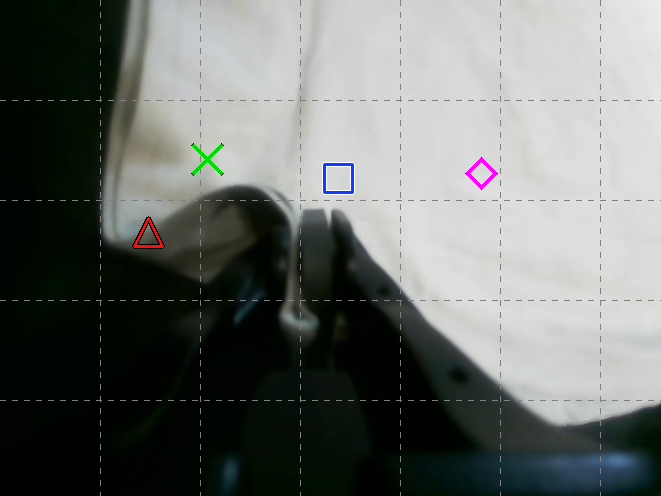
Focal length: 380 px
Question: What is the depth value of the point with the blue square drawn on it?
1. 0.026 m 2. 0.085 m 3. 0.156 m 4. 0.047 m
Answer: 3

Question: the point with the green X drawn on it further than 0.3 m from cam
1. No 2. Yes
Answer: 1

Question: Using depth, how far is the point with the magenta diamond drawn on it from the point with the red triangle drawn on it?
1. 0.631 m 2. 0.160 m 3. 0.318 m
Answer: 2

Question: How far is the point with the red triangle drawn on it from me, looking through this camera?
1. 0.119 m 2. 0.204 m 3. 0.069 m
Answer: 1

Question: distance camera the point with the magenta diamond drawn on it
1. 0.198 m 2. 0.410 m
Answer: 1

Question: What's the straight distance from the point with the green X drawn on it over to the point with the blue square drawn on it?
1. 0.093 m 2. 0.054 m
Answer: 2

